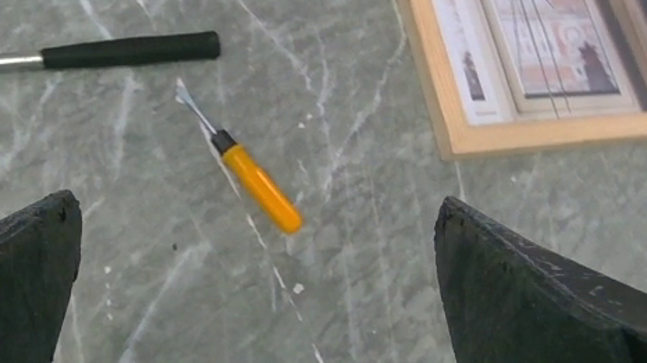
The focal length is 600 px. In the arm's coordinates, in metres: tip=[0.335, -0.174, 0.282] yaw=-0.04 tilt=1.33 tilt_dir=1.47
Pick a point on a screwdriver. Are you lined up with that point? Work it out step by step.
Screwdriver: pixel (251, 174)
Going straight down, the gripper lands at: (177, 332)
Gap right in the image ≈ 0.041 m
Gap up in the image ≈ 0.106 m
Image right, in the arm's axes = (cos(yaw), sin(yaw)) = (cos(-0.04), sin(-0.04)) = (0.999, -0.040)
Image up, in the arm's axes = (-sin(yaw), cos(yaw)) = (0.040, 0.999)
Move = gap right × image right + gap up × image up = 0.041 × (0.999, -0.040) + 0.106 × (0.040, 0.999) = (0.045, 0.104) m
New position = tip + move = (0.335, -0.174) + (0.045, 0.104) = (0.380, -0.070) m
Distance to move = √(0.045² + 0.104²) = 0.113 m
Lined up (within 0.02 m)? 0.113 ≥ 0.02, so no
